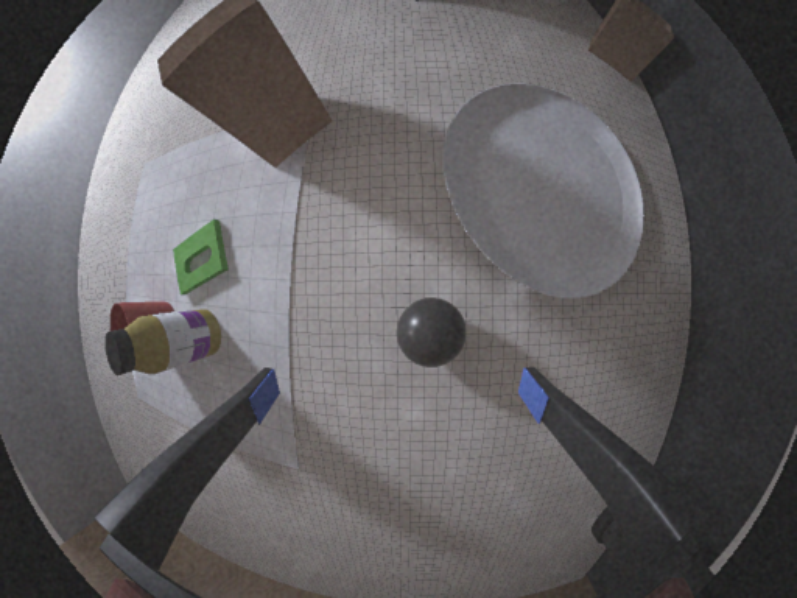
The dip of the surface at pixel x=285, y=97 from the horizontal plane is 90 degrees.
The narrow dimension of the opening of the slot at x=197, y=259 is 1.6 cm.
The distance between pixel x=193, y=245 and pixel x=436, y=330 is 22.3 cm.
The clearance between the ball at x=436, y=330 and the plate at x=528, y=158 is 3.8 cm.
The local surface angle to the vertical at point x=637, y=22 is 0 degrees.
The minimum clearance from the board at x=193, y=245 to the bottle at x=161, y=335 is 2.1 cm.
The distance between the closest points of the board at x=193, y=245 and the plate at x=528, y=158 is 18.6 cm.
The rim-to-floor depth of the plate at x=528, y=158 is 1.1 cm.
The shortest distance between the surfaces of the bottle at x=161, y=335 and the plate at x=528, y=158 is 21.4 cm.
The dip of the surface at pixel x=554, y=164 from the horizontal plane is 0 degrees.
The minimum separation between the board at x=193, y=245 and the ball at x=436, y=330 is 15.2 cm.
